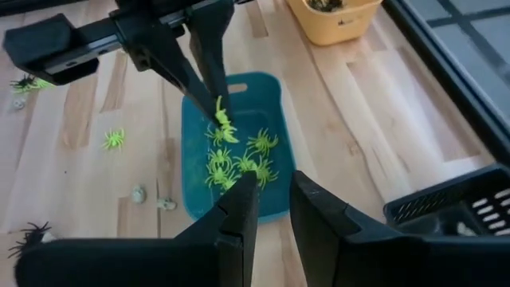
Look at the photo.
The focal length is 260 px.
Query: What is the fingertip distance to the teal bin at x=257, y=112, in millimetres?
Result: 209
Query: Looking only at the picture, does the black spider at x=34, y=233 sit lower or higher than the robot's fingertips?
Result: lower
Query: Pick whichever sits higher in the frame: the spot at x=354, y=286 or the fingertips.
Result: the fingertips
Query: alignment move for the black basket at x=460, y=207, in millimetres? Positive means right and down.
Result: 185, 88
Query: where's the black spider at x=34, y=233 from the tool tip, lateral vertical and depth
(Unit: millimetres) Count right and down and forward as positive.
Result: -242, 131, 123
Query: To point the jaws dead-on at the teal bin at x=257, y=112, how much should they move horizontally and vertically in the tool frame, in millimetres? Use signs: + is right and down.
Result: -6, 22
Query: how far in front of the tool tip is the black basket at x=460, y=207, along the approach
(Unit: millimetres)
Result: 109
